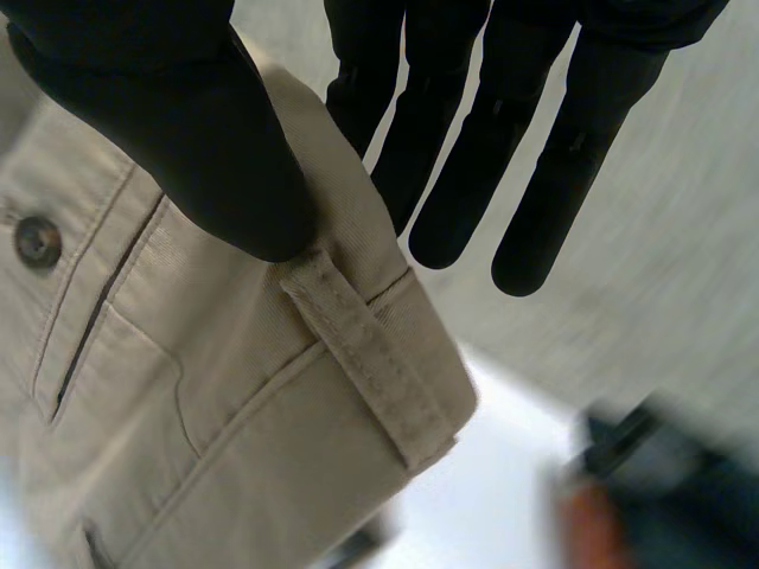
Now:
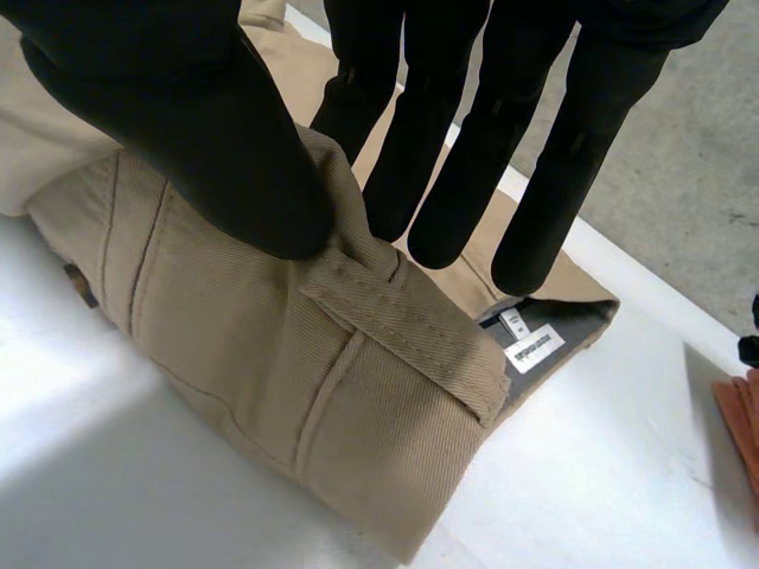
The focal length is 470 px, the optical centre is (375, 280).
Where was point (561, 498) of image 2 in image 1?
out of view
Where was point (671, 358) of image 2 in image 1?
[528, 479]
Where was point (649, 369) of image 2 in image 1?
[504, 496]
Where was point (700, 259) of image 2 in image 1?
[555, 372]
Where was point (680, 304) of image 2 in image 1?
[544, 415]
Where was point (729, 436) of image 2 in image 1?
[573, 549]
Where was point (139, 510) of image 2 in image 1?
out of view
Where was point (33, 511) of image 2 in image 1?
out of view
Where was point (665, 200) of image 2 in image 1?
[520, 326]
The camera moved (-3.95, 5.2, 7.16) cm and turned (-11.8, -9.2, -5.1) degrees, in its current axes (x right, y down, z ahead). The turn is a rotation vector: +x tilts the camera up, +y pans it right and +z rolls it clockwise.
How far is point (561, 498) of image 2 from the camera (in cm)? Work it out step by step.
Match in image 1: out of view, so can't triangulate
Depth by eye: about 20.7 cm
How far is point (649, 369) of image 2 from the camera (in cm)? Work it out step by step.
Match in image 1: (504, 496)
Lens distortion: small
Corrected for the turn = (504, 496) rotated by (11.8, 9.2, 5.1) degrees = (561, 409)
Parallax in x = 561 - 649 = -88 px
Pixels from centre = 561 - 375 = 186 px
Depth = (focal length * move right - pixels from centre * move ahead) / parallax = (470 * (-3.95) - 186 * 7.16) / (-88) = (-1856.5 - 1331.76) / (-88) = -3188.26 / (-88) = 36.2 cm
